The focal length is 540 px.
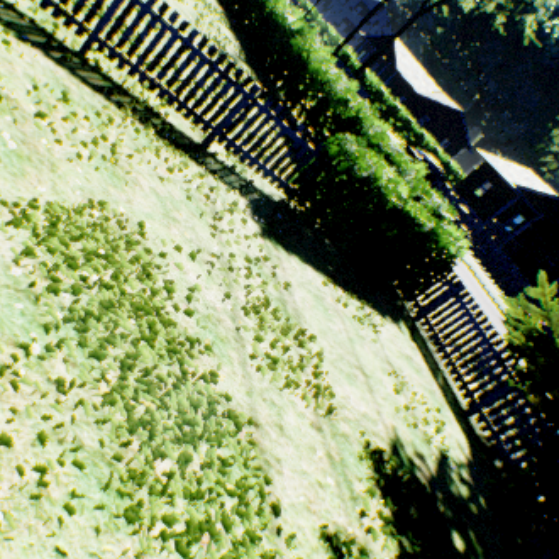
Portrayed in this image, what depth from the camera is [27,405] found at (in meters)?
3.31

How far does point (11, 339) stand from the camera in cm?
360

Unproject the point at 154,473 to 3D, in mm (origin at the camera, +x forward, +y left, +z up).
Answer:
(3836, 916, -1411)

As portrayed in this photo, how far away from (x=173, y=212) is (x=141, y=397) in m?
3.27

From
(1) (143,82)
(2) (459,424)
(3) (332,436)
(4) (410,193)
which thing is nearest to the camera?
(3) (332,436)

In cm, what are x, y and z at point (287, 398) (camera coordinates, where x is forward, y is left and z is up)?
(598, -5, -132)

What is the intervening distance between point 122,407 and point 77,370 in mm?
440

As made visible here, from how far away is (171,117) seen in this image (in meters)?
9.27

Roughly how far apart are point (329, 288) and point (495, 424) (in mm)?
4028

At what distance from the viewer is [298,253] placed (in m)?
9.60

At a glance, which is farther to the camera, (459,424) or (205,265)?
(459,424)

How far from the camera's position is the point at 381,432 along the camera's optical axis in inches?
287

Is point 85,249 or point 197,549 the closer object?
point 197,549

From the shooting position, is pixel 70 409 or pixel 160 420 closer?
pixel 70 409

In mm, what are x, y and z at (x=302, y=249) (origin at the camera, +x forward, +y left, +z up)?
(9871, -360, 523)

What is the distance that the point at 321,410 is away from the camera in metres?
6.40

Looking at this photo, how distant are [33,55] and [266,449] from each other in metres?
5.73

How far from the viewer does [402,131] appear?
59.3m

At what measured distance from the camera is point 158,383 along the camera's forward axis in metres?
4.42

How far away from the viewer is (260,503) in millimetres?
4484

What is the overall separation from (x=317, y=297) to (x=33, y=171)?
4.99 meters

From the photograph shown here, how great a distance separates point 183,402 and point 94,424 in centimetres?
96

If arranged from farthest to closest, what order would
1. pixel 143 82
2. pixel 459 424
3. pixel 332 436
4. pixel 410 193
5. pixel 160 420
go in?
pixel 410 193 > pixel 459 424 > pixel 143 82 > pixel 332 436 > pixel 160 420
